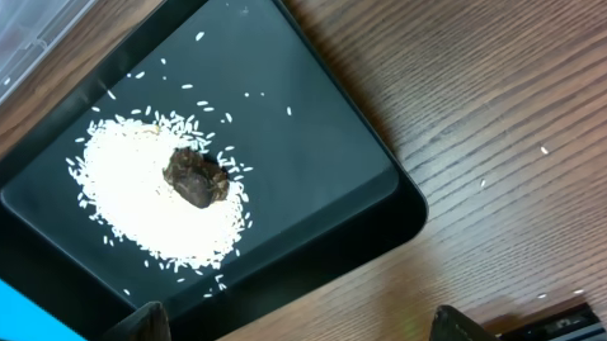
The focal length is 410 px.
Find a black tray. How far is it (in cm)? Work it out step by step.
Location: (335, 207)
Edge pixels: (81, 83), (291, 300)
Size in the image = √((291 − 81)² + (300 − 83)²) = 302 px
True size ≈ 19.8 cm
Distance from the camera = focal length × true size ÷ size in the image = 410 × 19.8 ÷ 302 = 26.9 cm
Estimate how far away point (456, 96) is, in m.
0.25
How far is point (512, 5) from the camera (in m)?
0.22
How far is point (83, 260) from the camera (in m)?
0.33
